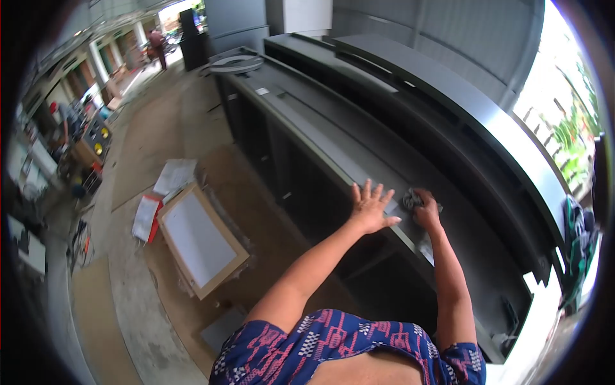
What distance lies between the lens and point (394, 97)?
1.958 ft

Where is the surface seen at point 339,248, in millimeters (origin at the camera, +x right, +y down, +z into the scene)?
(66, 140, 399)

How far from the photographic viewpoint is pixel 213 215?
105.9 cm

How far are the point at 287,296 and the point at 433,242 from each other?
0.360 m

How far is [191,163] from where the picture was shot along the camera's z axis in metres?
1.489

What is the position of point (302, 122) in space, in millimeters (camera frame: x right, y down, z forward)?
(-23, -229, 718)

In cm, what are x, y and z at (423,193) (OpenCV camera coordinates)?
(32.9, 3.0, 49.6)

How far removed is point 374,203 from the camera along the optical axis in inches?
18.54

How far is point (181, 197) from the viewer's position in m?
1.144

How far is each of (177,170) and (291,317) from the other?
5.546 ft

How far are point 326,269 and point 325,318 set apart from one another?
122mm

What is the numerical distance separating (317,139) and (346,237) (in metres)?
0.373

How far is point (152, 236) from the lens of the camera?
1354 mm

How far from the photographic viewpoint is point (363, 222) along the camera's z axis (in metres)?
0.426

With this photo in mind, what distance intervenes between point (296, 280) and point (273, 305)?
75 mm

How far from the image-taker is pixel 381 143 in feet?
2.116

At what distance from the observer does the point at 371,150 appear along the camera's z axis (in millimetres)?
652

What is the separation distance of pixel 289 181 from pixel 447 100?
89.2 centimetres
